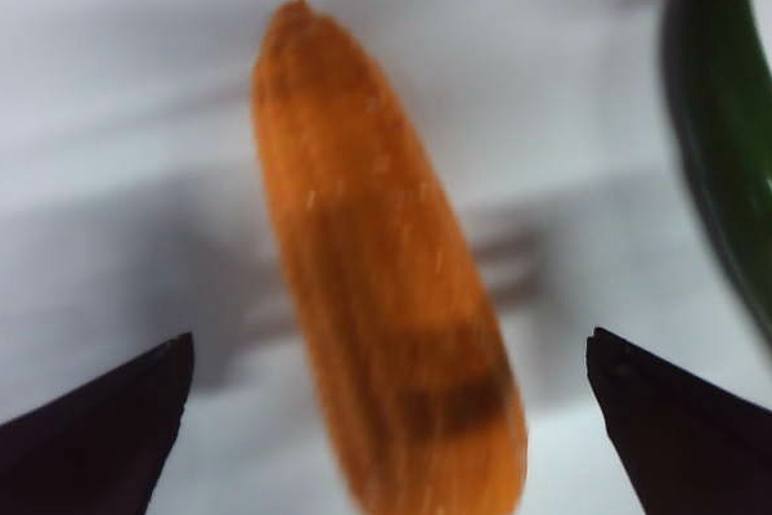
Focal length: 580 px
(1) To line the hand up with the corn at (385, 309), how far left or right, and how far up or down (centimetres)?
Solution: left: 0.2cm, then up: 1.1cm
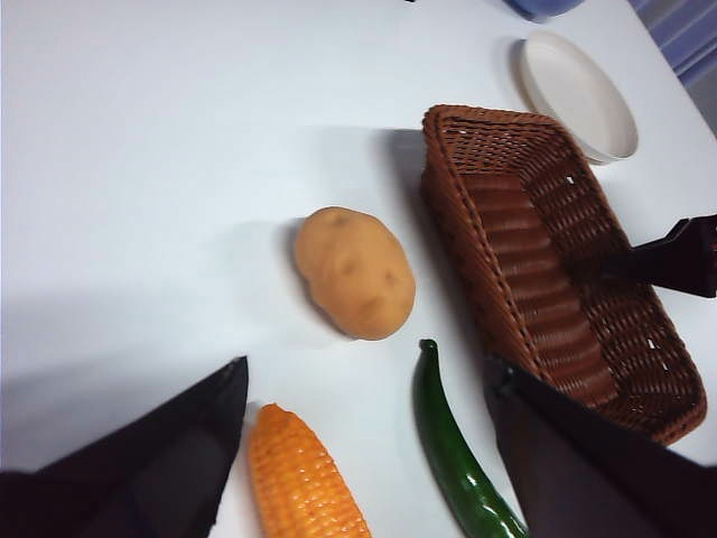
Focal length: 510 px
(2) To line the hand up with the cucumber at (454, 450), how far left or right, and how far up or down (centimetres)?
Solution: right: 5.4cm, then down: 14.5cm
